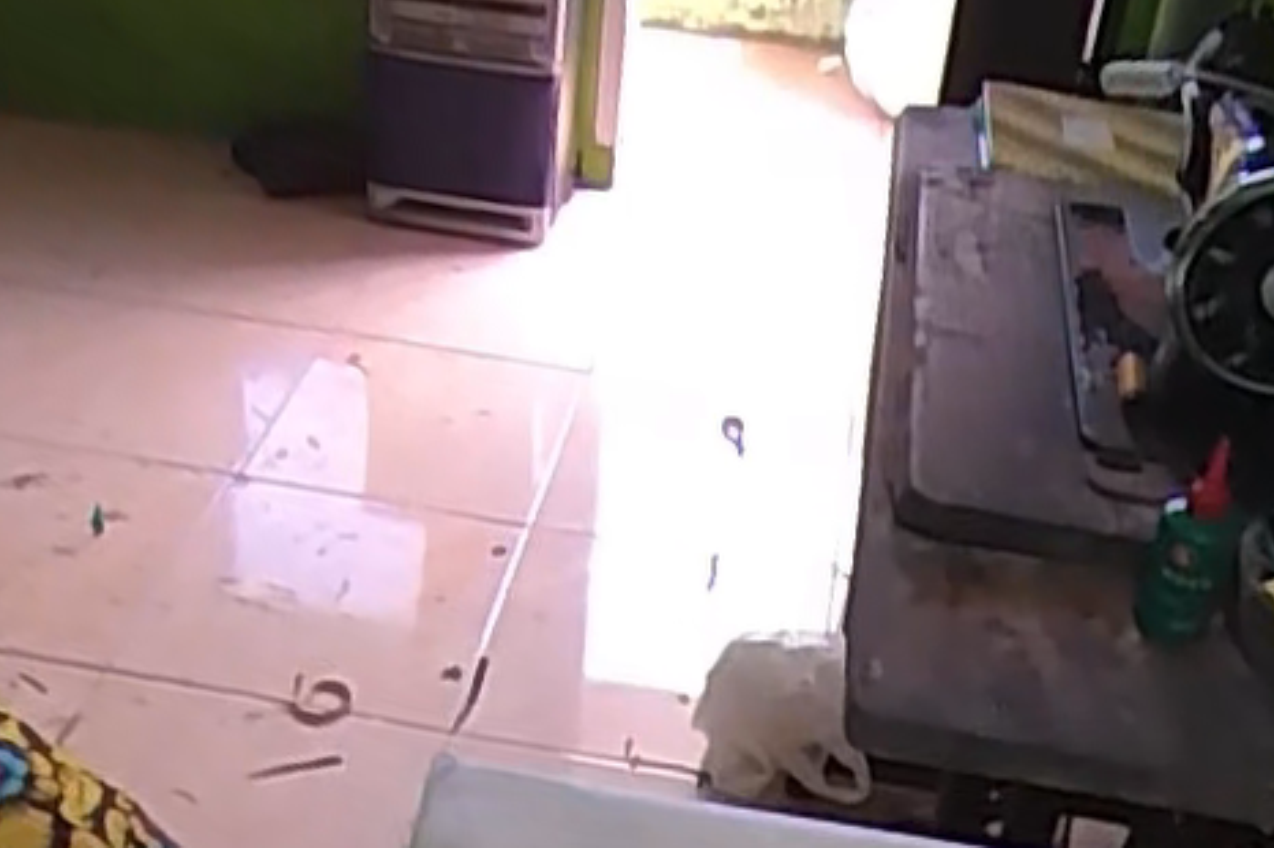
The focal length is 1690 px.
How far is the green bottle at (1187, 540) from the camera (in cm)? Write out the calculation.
Opposite edges: (1227, 439), (1159, 642)
Real span ~ 11.6 cm
Span in the image = sqrt((1227 - 1159)**2 + (642 - 439)**2) = 214 px
Distance from the camera = focal length * real span / span in the image = 1690 * 11.6 / 214 = 91.6 cm
